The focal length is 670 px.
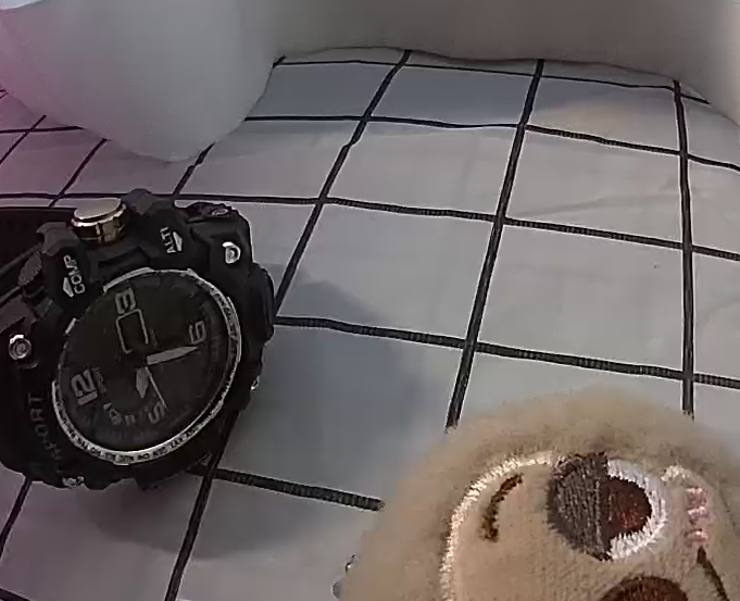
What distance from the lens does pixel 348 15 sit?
22.5cm

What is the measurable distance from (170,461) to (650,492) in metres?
0.091

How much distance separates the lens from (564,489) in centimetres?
7.9

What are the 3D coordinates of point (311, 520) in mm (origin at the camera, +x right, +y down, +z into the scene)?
(-12, 42, 123)

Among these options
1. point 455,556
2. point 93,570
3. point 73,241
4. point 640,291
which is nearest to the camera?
point 455,556

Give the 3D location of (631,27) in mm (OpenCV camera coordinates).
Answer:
(81, -94, 197)

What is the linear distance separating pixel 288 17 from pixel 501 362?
159mm

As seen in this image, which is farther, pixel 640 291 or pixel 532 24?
pixel 532 24

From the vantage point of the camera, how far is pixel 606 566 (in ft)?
0.231

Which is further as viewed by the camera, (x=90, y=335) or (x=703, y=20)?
(x=703, y=20)

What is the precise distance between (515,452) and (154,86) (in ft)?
0.521

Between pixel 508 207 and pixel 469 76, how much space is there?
0.067 meters

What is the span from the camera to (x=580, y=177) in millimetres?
172

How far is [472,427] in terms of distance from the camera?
0.091 metres

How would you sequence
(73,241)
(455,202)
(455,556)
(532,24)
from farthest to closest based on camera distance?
(532,24) → (455,202) → (73,241) → (455,556)

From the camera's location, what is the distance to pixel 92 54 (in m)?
0.176

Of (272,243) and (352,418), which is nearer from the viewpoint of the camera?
(352,418)

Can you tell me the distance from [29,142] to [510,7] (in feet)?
0.594

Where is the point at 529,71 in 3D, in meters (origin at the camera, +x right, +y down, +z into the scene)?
(0.050, -0.079, 0.211)

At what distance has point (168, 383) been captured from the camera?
12.2 centimetres

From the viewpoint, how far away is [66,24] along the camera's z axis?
0.167m

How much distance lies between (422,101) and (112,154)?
0.104 m

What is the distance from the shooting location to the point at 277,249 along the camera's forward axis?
0.170 metres
